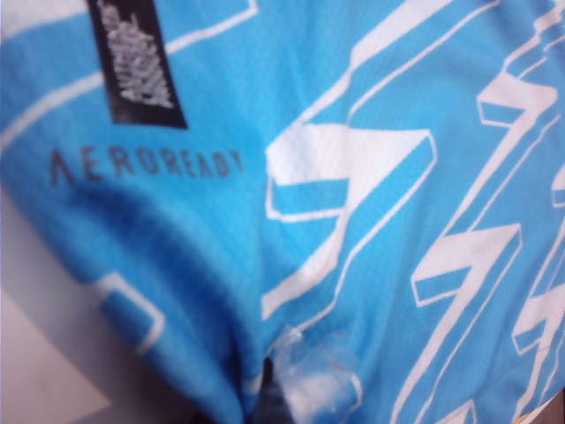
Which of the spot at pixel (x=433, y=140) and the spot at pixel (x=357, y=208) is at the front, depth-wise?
The spot at pixel (x=357, y=208)
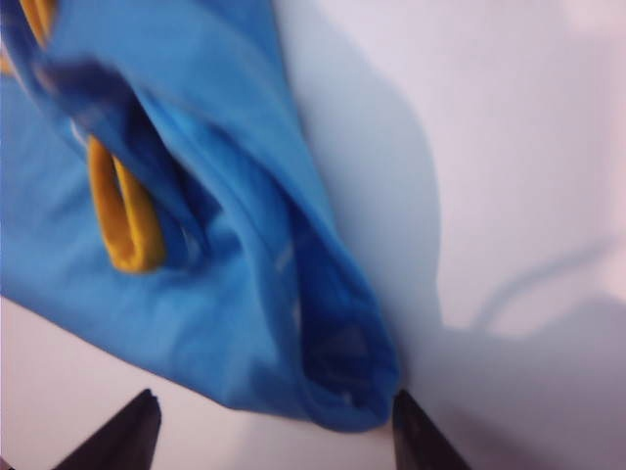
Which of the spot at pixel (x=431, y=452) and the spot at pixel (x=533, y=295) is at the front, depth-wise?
The spot at pixel (x=431, y=452)
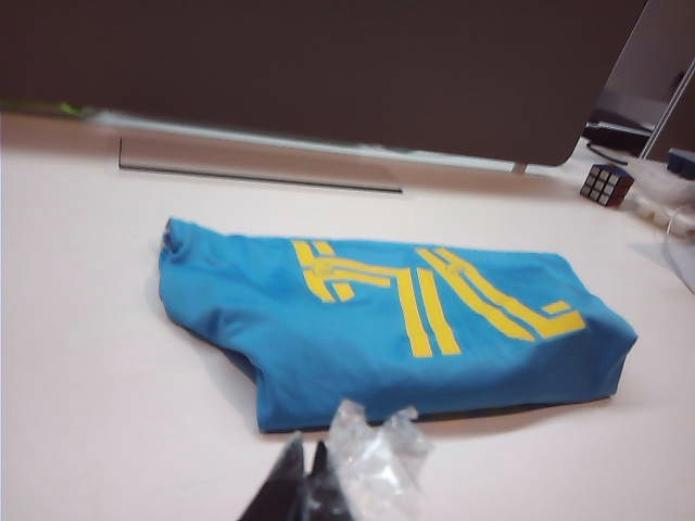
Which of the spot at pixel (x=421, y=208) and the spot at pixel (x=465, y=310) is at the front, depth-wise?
The spot at pixel (x=465, y=310)
